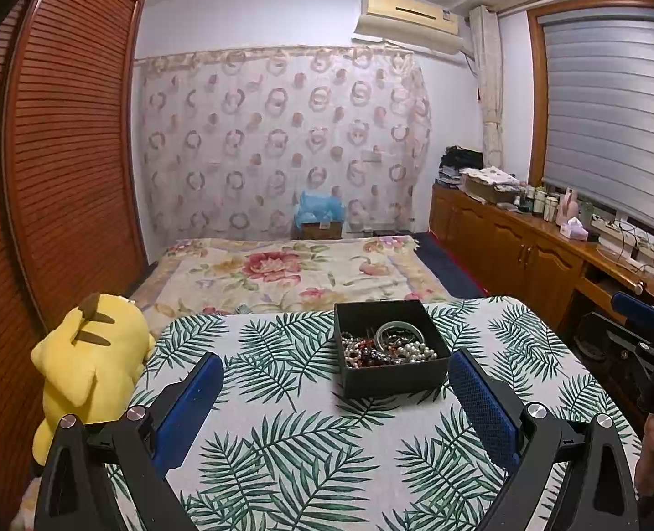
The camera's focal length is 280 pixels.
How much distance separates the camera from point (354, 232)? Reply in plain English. The depth is 7.6 feet.
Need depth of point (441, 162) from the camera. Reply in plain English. Somewhere near 7.1 feet.
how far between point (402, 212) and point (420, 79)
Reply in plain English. approx 3.9 feet
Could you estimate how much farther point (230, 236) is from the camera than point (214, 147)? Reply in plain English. Roughly 1.0 feet.
